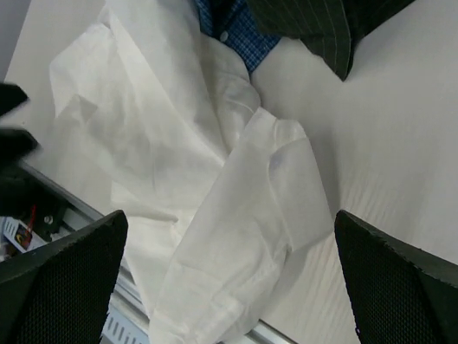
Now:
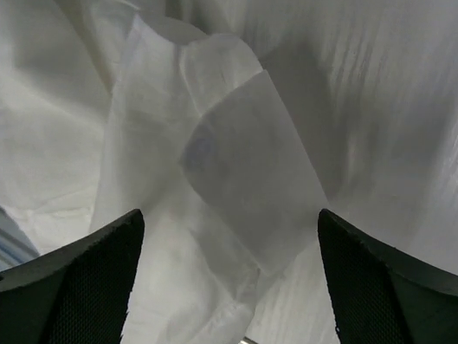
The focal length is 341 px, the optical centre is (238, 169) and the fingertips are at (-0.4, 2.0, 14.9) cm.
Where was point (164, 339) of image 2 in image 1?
[220, 290]
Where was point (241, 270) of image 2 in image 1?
[279, 242]
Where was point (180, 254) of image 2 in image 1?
[246, 231]
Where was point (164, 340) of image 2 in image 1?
[221, 291]
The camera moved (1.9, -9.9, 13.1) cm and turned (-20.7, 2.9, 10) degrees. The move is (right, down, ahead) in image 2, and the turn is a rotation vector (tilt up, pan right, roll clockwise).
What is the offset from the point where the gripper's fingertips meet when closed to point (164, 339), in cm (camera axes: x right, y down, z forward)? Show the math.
Same point in image 1: (220, 290)
Lens distortion: small
Without the rotation = (220, 290) rotated by (20.7, -2.9, -10) degrees = (214, 165)
Disparity in y = 165 − 339 = -174 px
Pixels from centre = 165 − 169 = -4 px
Depth = (focal length × move down − pixels from centre × move ahead) / disparity = (341 × (-9.9) − (-4) × 13.1) / (-174) = (-3375.9 − (-52.4)) / (-174) = -3323.5 / (-174) = 19.1 cm
Right of the camera = (x − centre x) × depth / focal length = (164 − 238) × 19.1 / 341 = -4.1 cm
Down from the camera = (y − centre y) × depth / focal length = (339 − 169) × 19.1 / 341 = 9.5 cm
From the fingertips = (right, down, depth) − fingertips = (-4.1, 9.5, 19.1) − (-0.4, 2.0, 14.9) = (-3.7, 7.5, 4.2) cm
Between the fingers? no
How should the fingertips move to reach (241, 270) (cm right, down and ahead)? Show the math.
Same point in image 1: (279, 242)
Lens distortion: small
Without the rotation = (279, 242) rotated by (20.7, -2.9, -10) degrees = (262, 111)
Disparity in y = 111 − 270 = -159 px
Pixels from centre = 111 − 169 = -58 px
Depth = (focal length × move down − pixels from centre × move ahead) / disparity = (341 × (-9.9) − (-58) × 13.1) / (-159) = (-3375.9 − (-759.8)) / (-159) = -2616.1 / (-159) = 16.5 cm
Right of the camera = (x − centre x) × depth / focal length = (241 − 238) × 16.5 / 341 = 0.1 cm
Down from the camera = (y − centre y) × depth / focal length = (270 − 169) × 16.5 / 341 = 4.9 cm
From the fingertips = (right, down, depth) − fingertips = (0.1, 4.9, 16.5) − (-0.4, 2.0, 14.9) = (0.5, 2.9, 1.6) cm
Between the fingers? no
